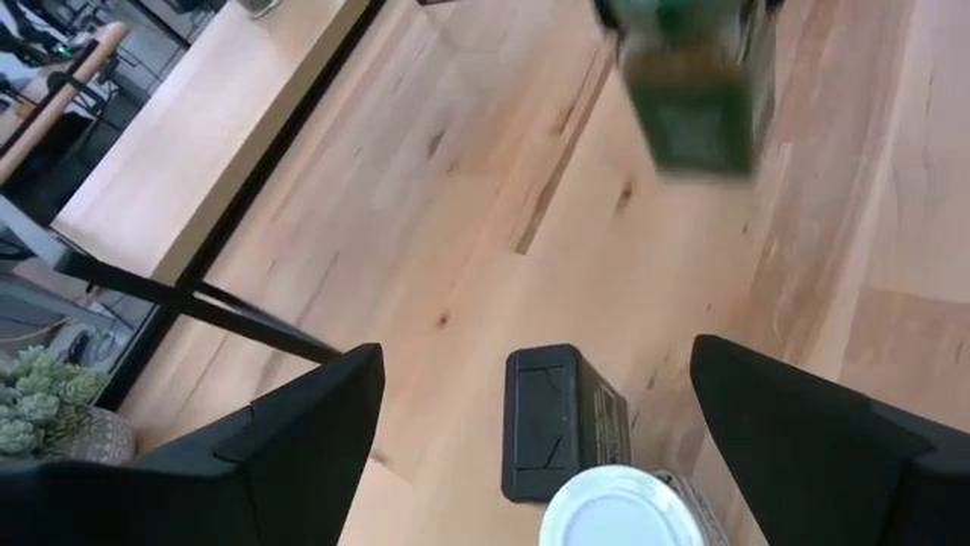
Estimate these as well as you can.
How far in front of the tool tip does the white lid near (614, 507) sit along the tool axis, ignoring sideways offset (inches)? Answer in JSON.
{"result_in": 0.3}

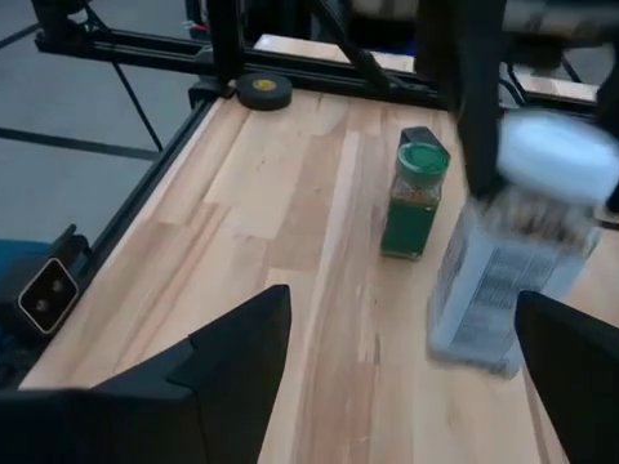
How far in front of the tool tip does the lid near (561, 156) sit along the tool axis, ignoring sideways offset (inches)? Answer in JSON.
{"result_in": 1.4}

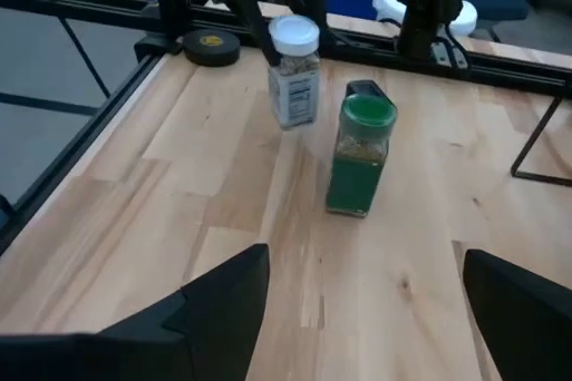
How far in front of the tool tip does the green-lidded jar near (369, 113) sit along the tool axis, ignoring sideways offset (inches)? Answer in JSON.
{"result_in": 7.3}

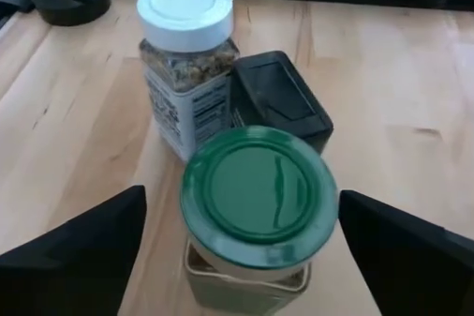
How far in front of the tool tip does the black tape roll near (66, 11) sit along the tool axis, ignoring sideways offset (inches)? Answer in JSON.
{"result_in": 9.2}

